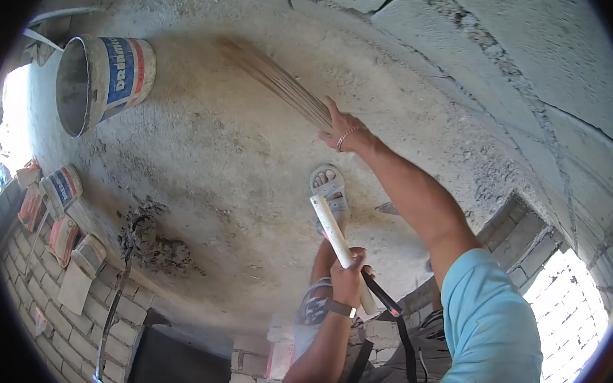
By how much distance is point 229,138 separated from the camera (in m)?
0.662

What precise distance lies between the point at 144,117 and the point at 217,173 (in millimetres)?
399

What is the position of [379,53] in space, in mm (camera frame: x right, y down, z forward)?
(202, -386, 480)

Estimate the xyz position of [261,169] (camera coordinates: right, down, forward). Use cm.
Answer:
(-15.5, -7.5, 71.8)

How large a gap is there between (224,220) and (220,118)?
435 millimetres

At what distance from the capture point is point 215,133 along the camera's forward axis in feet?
2.141

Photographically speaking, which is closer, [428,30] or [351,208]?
[428,30]

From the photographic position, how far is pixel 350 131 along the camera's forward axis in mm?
401

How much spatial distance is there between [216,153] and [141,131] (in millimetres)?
380

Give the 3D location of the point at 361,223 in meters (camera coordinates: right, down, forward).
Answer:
(0.220, 0.130, 0.823)

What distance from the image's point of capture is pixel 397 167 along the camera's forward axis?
32.4cm

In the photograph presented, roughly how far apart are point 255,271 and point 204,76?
922 mm

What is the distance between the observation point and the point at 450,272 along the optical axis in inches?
7.52

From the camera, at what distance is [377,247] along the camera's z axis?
35.79 inches

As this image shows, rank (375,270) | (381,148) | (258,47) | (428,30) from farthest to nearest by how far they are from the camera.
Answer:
1. (375,270)
2. (258,47)
3. (381,148)
4. (428,30)

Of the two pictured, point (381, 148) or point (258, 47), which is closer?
point (381, 148)

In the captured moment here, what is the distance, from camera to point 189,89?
0.570 meters

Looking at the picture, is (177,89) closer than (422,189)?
No

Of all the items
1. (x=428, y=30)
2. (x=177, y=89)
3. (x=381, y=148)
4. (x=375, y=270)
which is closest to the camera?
(x=428, y=30)

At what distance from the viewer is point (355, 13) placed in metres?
0.305

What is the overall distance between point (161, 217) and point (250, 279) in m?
0.579

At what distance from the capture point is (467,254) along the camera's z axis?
0.186 meters

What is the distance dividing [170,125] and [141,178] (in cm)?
34.6
